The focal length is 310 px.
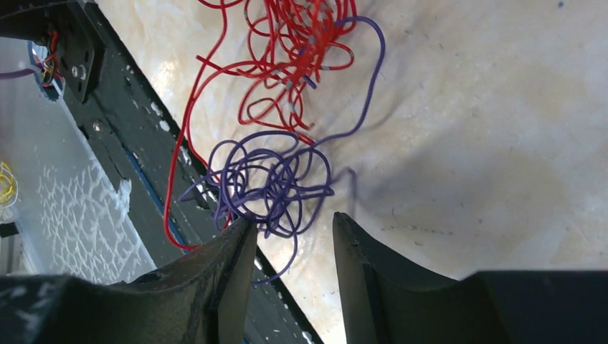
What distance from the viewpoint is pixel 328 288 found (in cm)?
18.0

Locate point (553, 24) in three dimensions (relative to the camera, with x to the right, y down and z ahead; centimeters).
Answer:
(8.2, -4.9, 10.1)

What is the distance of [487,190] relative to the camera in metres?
0.122

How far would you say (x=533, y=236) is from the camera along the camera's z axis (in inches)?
4.56

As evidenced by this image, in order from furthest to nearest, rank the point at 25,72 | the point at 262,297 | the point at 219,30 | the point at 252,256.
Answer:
the point at 25,72 → the point at 262,297 → the point at 219,30 → the point at 252,256

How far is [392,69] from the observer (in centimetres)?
13.3

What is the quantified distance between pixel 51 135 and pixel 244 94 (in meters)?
0.330

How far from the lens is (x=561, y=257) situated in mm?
112

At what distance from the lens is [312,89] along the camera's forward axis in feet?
0.520

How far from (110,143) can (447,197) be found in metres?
0.290

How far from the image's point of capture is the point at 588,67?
0.321 ft

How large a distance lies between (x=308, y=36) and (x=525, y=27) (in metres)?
0.088

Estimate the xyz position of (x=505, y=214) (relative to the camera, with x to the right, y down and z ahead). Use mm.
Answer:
(78, 16, 120)

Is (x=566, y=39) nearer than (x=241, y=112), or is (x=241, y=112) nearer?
(x=566, y=39)

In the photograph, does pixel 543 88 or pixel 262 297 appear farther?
pixel 262 297

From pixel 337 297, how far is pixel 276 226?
55 mm

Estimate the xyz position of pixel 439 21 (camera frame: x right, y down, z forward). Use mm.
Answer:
(53, -59, 119)

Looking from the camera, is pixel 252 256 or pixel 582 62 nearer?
pixel 582 62

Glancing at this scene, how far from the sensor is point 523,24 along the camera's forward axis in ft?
0.345

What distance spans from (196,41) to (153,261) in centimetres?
19.7

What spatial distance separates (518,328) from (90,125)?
36.5cm

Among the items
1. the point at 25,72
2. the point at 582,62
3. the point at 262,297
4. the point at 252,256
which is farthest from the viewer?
the point at 25,72

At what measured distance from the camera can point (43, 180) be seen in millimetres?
426
